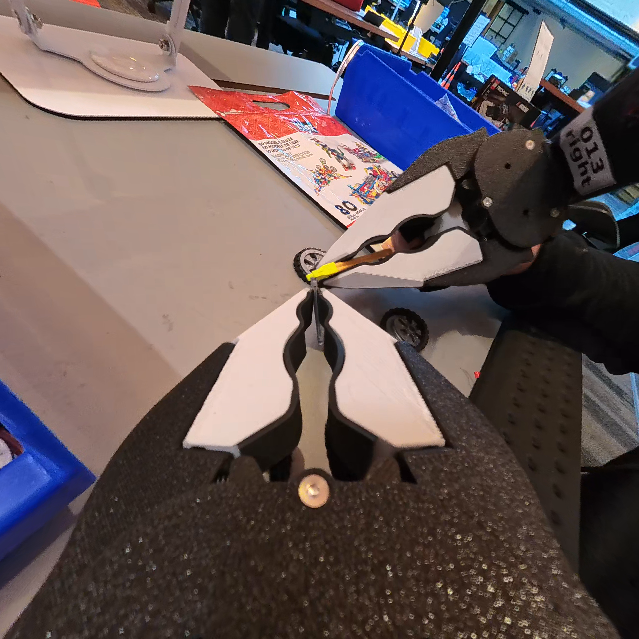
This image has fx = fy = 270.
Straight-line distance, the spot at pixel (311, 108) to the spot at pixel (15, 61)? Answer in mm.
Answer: approx 371 millimeters
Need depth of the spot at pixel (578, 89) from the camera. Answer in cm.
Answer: Somewhere near 213.1 centimeters.
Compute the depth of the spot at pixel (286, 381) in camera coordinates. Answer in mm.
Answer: The depth is 80 millimeters.
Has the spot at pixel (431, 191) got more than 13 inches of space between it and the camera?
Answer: no
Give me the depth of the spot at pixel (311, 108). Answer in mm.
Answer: It's roughly 469 millimeters from the lens.
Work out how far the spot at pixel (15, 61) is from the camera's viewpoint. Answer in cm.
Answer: Roughly 24.3 centimeters from the viewpoint.
